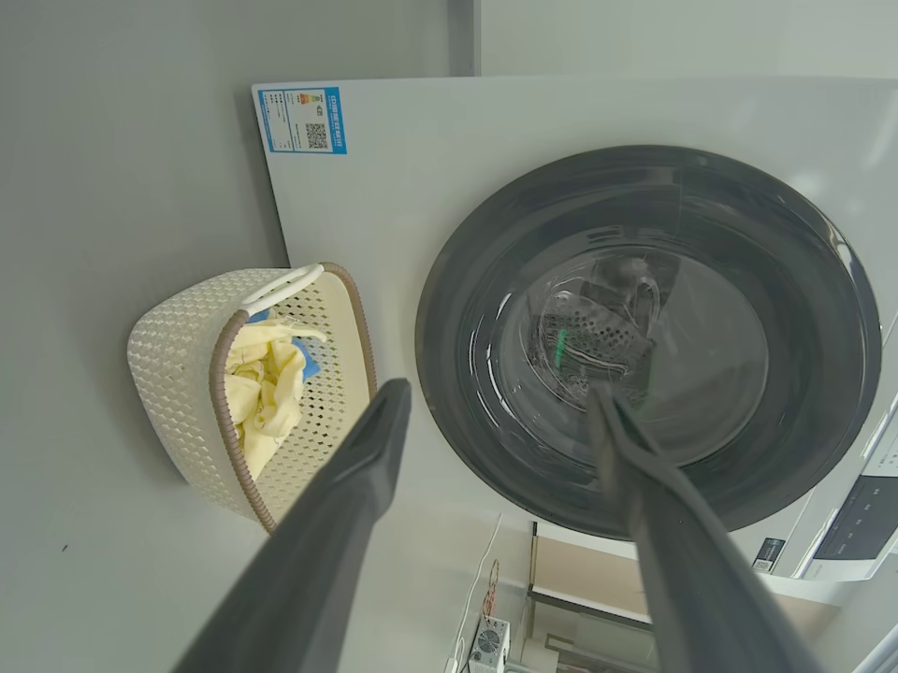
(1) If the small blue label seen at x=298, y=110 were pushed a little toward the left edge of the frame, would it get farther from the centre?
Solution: Yes.
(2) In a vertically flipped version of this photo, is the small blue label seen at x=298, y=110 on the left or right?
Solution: Left.
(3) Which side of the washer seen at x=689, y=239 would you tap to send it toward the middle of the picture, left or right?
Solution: Right.
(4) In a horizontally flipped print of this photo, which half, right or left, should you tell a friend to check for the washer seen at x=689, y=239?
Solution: Left.
